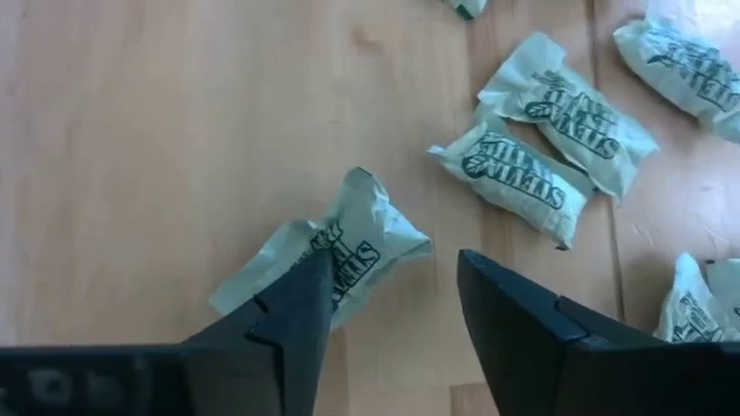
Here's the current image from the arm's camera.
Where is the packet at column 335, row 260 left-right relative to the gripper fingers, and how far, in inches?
Around 0.7 inches left.

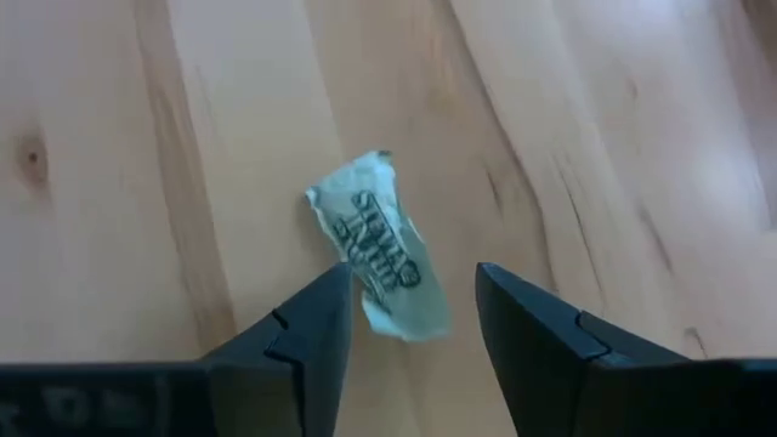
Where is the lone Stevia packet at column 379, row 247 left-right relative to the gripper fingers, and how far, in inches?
Around 0.5 inches left.

